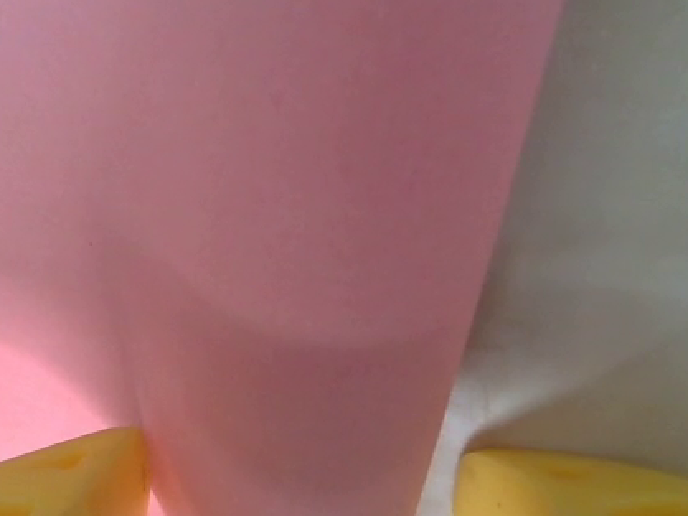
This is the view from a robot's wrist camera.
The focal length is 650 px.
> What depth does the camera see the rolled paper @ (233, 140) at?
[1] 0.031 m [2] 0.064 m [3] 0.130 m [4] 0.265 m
[2]
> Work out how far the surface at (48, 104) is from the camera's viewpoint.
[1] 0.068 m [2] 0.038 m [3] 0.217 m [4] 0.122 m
[1]
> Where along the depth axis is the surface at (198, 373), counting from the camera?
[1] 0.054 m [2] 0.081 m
[2]
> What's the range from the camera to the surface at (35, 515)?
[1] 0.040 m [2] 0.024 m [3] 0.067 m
[3]
